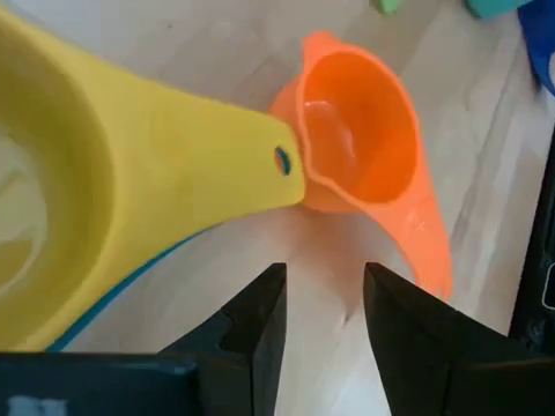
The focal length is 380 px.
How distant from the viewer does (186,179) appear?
9.3 cm

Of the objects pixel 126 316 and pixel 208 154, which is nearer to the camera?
pixel 208 154

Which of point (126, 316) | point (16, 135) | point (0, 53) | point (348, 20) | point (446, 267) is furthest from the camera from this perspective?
point (348, 20)

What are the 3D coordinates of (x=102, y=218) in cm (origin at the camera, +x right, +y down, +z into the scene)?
(-3.9, 0.2, 8.5)

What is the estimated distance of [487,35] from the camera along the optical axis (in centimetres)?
33.1

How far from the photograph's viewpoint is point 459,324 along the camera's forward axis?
0.067 metres

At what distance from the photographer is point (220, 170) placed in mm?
101

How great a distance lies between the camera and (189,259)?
0.481 ft

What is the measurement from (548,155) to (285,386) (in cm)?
37.5

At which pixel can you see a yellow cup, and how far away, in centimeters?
[20,184], 11.5 centimeters

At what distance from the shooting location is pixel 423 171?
0.570 ft

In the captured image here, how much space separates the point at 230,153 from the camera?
4.08 inches

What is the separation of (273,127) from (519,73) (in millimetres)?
353

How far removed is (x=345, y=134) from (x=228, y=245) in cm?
8.8

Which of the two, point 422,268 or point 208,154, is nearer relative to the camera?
point 208,154

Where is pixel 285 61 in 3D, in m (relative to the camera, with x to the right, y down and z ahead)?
(0.004, -0.075, 0.192)

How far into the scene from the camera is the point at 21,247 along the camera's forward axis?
11.4 centimetres

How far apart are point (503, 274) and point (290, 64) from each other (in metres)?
0.223
